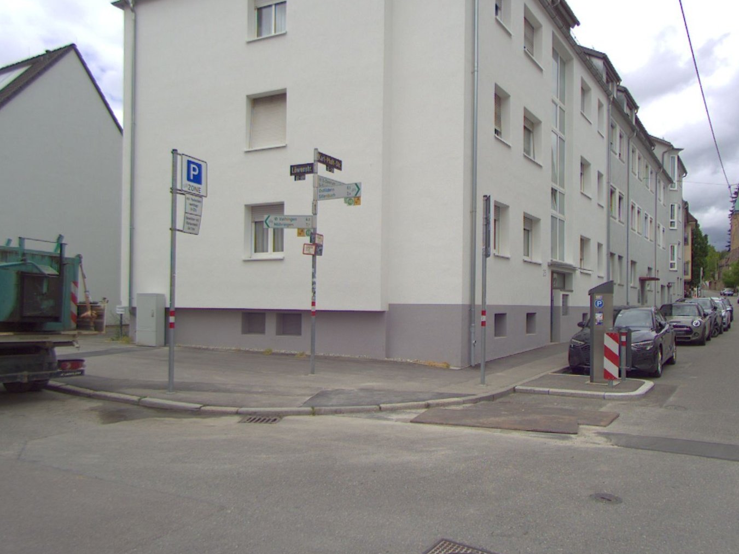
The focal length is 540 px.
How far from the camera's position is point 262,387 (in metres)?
8.60

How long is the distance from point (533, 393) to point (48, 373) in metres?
7.63

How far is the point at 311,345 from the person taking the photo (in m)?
13.4

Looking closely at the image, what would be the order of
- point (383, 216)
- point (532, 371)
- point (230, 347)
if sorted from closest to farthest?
point (532, 371) < point (383, 216) < point (230, 347)

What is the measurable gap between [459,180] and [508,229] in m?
2.93

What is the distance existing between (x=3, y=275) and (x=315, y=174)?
5.48 meters

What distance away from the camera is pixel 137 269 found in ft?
51.1

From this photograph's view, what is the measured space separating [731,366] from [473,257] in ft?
19.7

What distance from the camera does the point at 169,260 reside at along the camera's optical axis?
1507 centimetres

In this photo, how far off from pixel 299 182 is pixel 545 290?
8231mm

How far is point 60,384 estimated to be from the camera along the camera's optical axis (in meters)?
8.86

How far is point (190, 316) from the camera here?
15031 millimetres

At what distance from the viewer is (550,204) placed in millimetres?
18045

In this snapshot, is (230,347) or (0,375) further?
(230,347)

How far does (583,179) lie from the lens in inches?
816

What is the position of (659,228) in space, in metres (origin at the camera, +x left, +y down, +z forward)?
(-20.14, -3.19, 37.39)

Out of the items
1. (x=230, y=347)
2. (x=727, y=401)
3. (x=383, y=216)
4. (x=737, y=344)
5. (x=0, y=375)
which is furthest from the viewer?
(x=737, y=344)

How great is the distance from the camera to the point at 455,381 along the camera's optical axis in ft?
30.7

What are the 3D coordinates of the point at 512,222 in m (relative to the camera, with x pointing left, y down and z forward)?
(-3.78, -1.39, 14.32)

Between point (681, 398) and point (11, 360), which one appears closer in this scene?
point (11, 360)

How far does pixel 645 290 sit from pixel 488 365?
25.4 meters

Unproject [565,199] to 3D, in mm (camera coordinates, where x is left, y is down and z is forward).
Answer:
(-6806, -2572, 18739)
